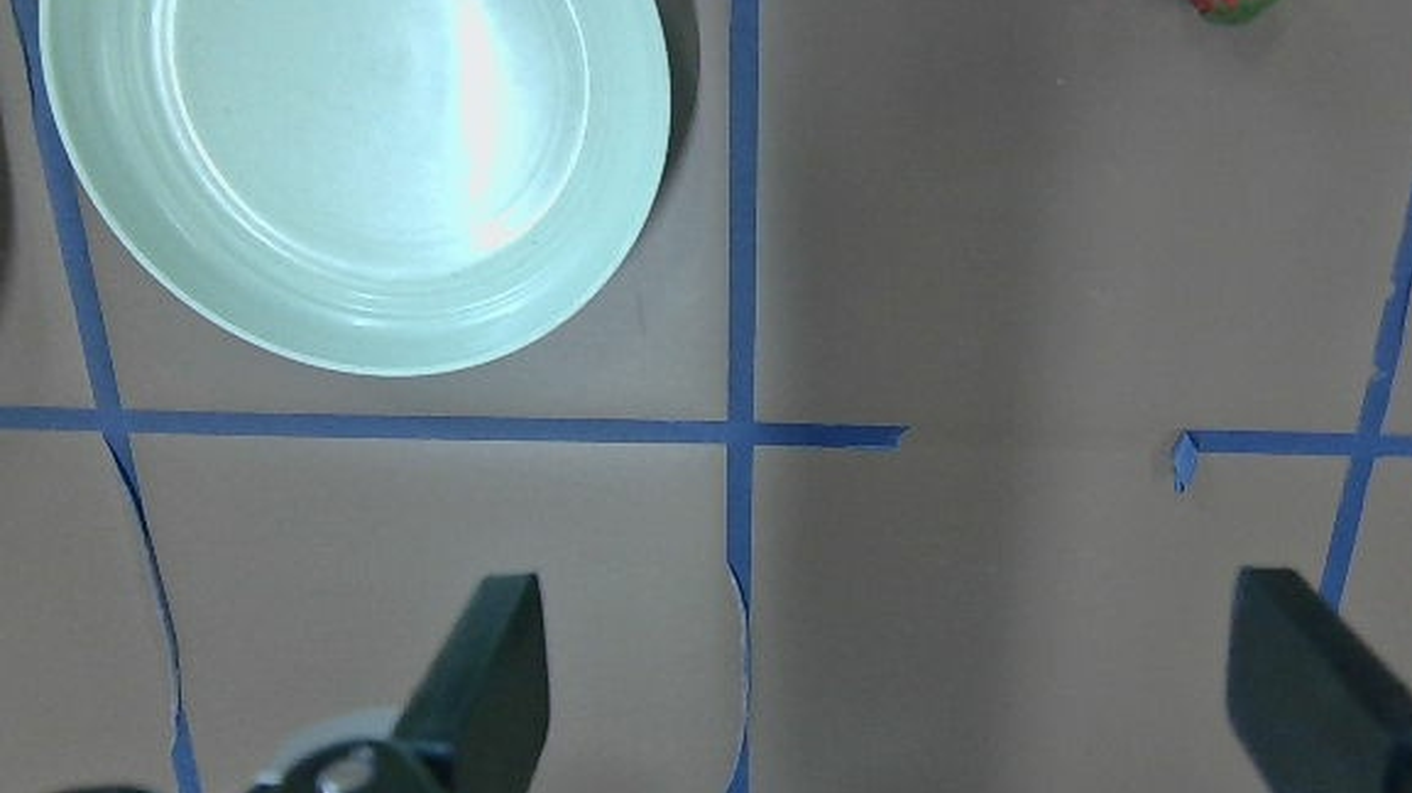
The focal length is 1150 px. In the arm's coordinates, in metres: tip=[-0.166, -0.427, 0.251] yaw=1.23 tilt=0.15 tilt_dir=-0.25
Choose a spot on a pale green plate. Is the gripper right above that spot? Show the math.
Pale green plate: at (356, 62)
Spot straight below the gripper: (839, 179)
Error right in the image ~ -0.159 m
Error up in the image ~ 0.044 m
Image right, in the arm's axes = (cos(yaw), sin(yaw)) = (cos(1.23), sin(1.23)) = (0.334, 0.942)
Image up, in the arm's axes = (-sin(yaw), cos(yaw)) = (-0.942, 0.334)
Move = error right * image right + error up * image up = -0.159 * (0.334, 0.942) + 0.044 * (-0.942, 0.334) = (-0.095, -0.135) m
New position = tip + move = (-0.166, -0.427) + (-0.095, -0.135) = (-0.261, -0.562) m
Distance to move = sqrt((-0.095)**2 + (-0.135)**2) = 0.165 m
Lined up (within 0.02 m)? 0.165 >= 0.02, so no
